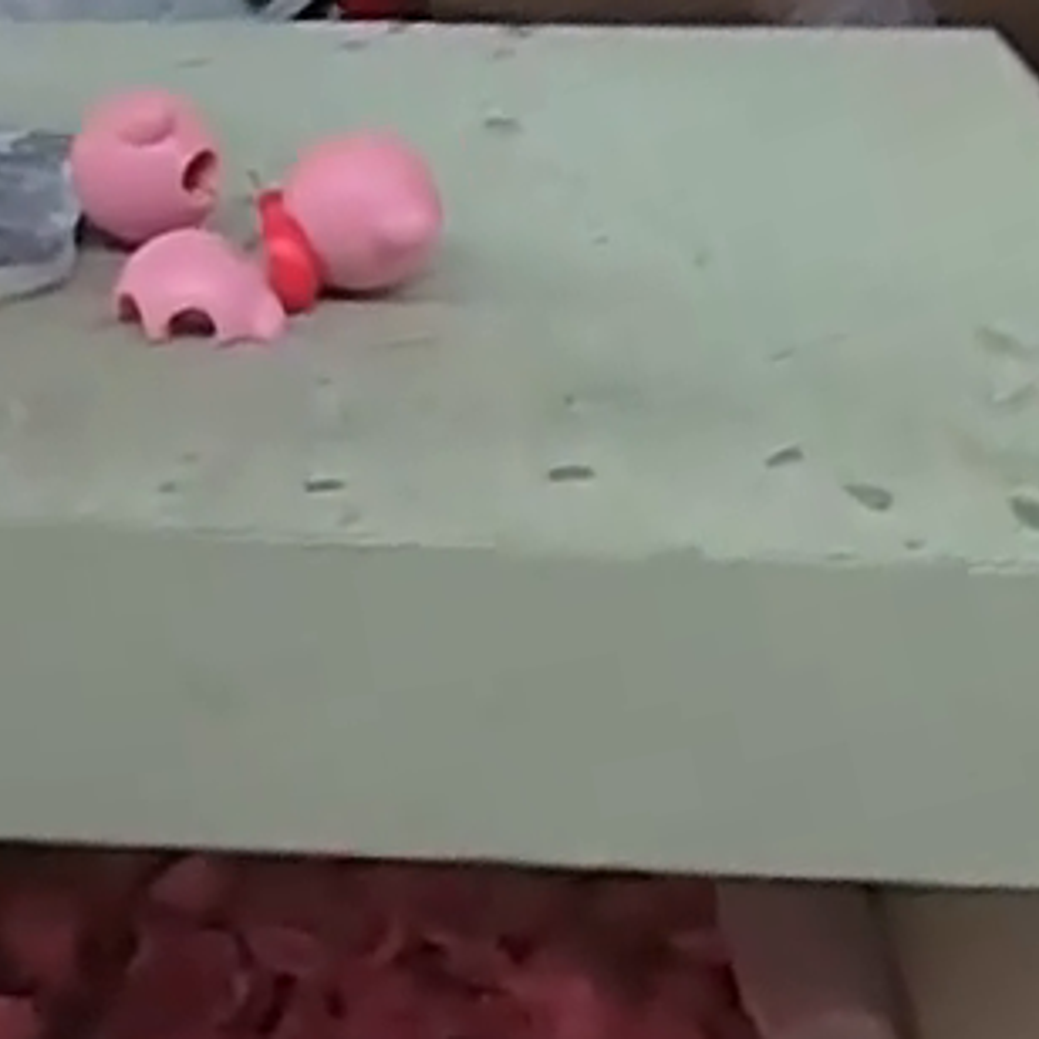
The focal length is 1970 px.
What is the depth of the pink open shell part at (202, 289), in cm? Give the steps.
Endpoints: (113, 296), (279, 301)
Physical size ≈ 3.0 cm
Size in the image = sqrt((279 - 113)^2 + (301 - 296)^2) = 166 px
Depth = focal length * physical size / size in the image = 1970 * 3.0 / 166 = 35.6 cm
